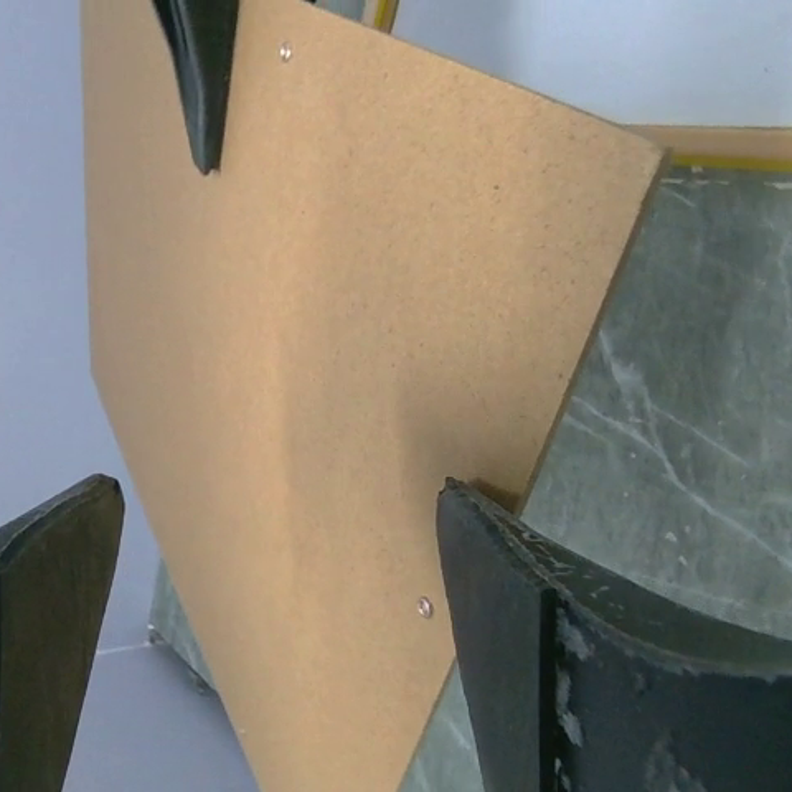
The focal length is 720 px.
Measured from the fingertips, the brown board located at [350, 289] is 5 centimeters away.
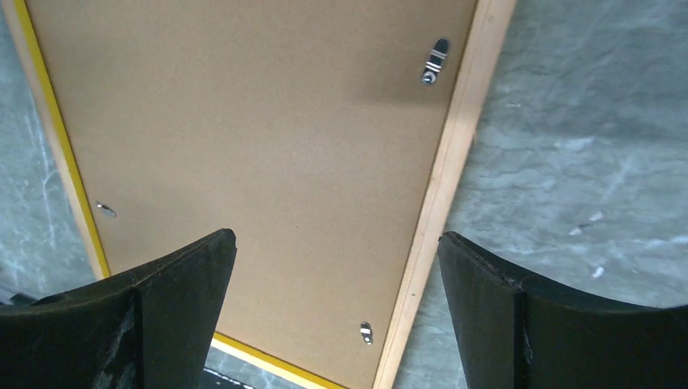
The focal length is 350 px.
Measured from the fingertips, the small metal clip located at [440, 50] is 11 centimeters away.
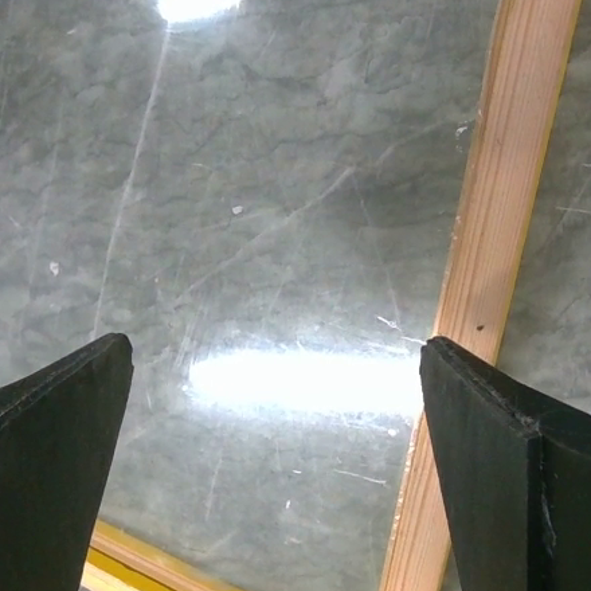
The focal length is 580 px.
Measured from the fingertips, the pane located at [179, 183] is 10 centimeters away.
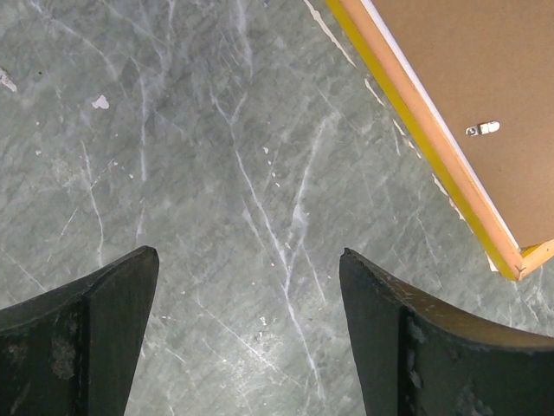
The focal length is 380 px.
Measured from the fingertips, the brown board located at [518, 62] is 26 centimeters away.
